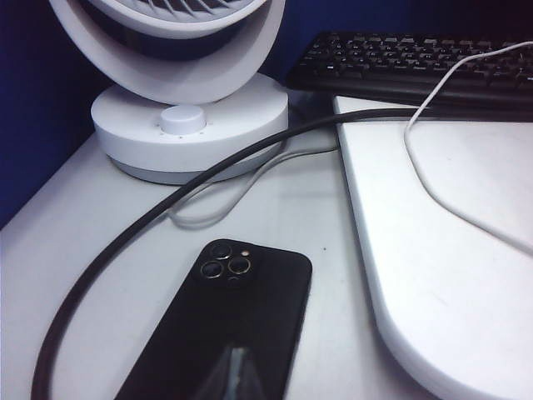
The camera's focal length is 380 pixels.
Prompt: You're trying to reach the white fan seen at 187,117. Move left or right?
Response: With respect to the fingers, the white fan seen at 187,117 is located on the left.

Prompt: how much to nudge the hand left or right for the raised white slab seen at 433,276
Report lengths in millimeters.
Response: Relative to the jaws, the side-to-side position of the raised white slab seen at 433,276 is 92 mm to the right.

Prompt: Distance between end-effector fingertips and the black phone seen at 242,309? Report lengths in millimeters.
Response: Measured at the fingertips, my distance to the black phone seen at 242,309 is 135 mm.

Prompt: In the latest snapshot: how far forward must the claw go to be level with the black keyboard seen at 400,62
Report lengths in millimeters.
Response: Projected onto the approach axis, the distance from the fingertips to the black keyboard seen at 400,62 comes to 354 mm.

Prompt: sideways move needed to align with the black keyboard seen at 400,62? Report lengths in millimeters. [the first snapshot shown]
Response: The off-center distance of the black keyboard seen at 400,62 from the gripper centerline is 138 mm to the right.

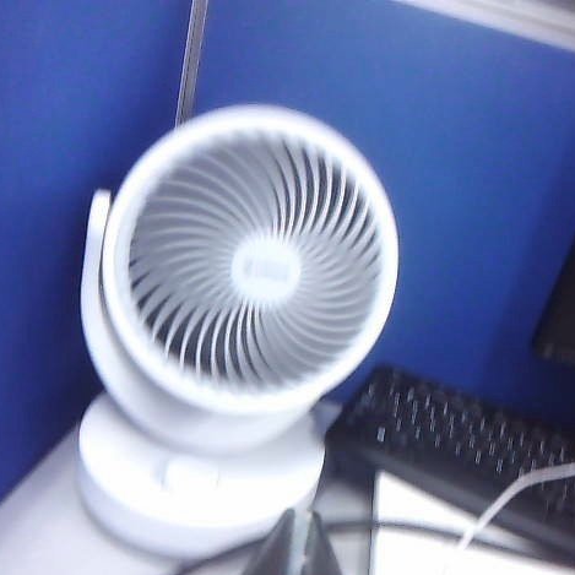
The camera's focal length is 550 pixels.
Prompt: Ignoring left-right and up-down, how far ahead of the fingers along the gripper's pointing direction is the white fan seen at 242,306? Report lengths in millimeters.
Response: Counting only the direction the gripper points, the white fan seen at 242,306 is ahead of the jaw tips by 287 mm.

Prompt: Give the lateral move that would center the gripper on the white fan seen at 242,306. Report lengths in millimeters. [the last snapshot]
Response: In the left-right direction, the white fan seen at 242,306 is displaced from the claw by 77 mm to the left.

